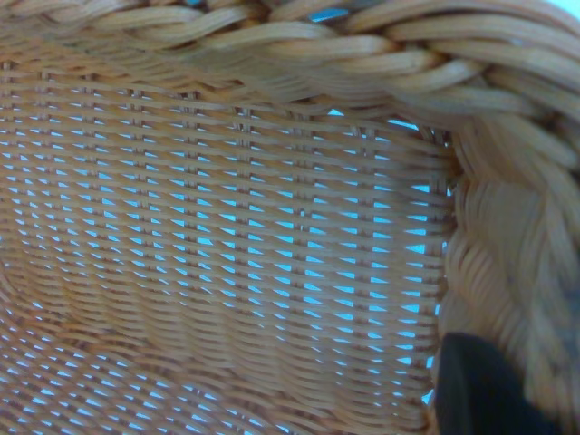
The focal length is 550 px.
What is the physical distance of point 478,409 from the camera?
92 millimetres

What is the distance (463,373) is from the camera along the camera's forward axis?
4.12 inches

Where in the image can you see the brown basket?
(227, 255)

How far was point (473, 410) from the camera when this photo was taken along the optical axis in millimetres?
92
